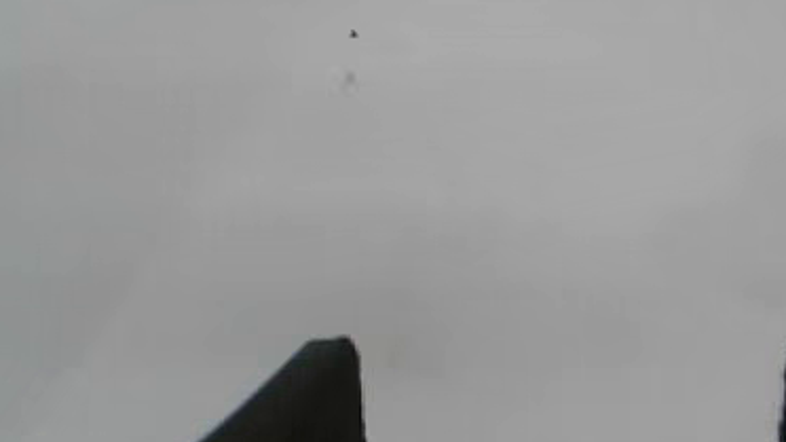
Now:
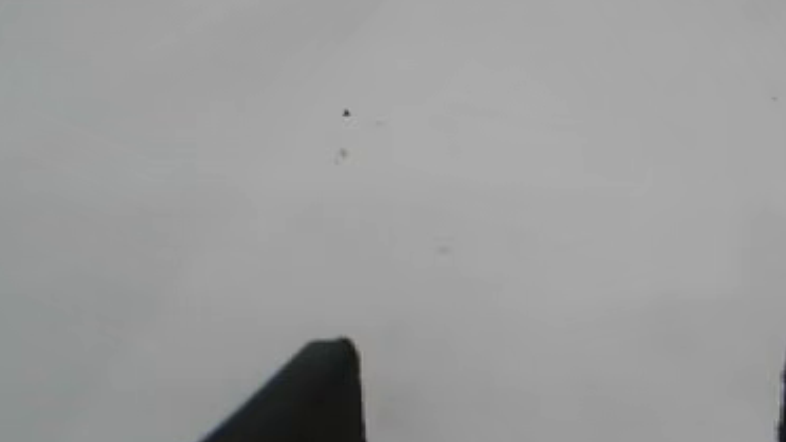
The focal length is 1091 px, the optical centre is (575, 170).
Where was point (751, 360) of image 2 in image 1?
[771, 298]
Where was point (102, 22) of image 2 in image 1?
out of view
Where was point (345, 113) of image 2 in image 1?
[352, 34]
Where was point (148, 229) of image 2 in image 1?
[148, 155]
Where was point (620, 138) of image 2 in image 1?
[638, 62]
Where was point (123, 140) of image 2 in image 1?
[121, 61]
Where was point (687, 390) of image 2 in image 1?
[704, 328]
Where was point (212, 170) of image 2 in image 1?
[213, 93]
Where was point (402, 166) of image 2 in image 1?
[410, 90]
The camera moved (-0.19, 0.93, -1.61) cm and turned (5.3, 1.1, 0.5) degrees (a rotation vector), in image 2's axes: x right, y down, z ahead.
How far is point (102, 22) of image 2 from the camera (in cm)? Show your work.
Same point in image 1: out of view, so can't triangulate
Estimated depth ≈ 40.5 cm
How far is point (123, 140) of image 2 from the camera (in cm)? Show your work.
Same point in image 1: (121, 61)
Lens distortion: small
Without the rotation = (121, 61) rotated by (-5.3, -1.1, -0.5) degrees = (98, 166)
Disparity in y = 166 − 140 = 26 px
Pixels from centre = 166 − 170 = -4 px
Depth = (focal length × move down − pixels from centre × move ahead) / disparity = (1091 × 0.93 − (-4) × (-1.61)) / 26 = (1014.63 − 6.44) / 26 = 1008.19 / 26 = 38.8 cm
